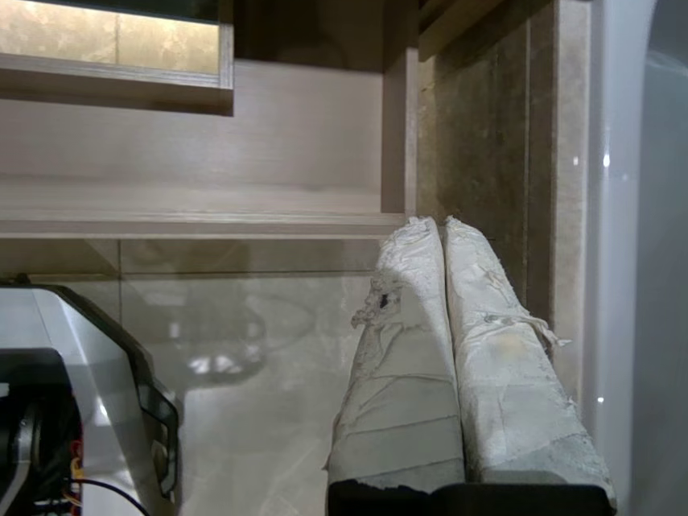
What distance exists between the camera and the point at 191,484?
1111 millimetres

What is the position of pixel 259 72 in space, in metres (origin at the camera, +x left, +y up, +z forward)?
(0.131, 0.292, 0.835)

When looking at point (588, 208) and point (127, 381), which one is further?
point (127, 381)

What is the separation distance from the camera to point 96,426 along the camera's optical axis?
822mm

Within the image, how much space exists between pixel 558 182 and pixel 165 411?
0.713 meters

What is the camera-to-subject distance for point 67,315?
81.1 cm

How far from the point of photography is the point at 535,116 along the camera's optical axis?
2.202 feet

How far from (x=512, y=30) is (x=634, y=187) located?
0.913ft

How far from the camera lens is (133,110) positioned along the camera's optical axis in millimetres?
786

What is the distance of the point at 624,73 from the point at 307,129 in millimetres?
477

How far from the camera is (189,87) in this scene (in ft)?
2.309

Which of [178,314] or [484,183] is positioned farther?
[178,314]

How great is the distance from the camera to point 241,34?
827 mm

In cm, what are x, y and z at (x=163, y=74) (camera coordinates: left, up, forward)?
(22.6, 23.3, 68.3)

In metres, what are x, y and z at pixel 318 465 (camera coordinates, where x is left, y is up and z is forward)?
(0.056, -0.469, 1.171)

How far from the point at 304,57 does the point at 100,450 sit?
69.5 cm

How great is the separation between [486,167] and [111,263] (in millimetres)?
720

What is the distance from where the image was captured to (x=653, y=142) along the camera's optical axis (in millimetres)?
646

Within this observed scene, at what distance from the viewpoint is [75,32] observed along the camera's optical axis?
0.771m

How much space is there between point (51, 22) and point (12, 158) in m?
0.198

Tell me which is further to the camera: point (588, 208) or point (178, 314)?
point (178, 314)
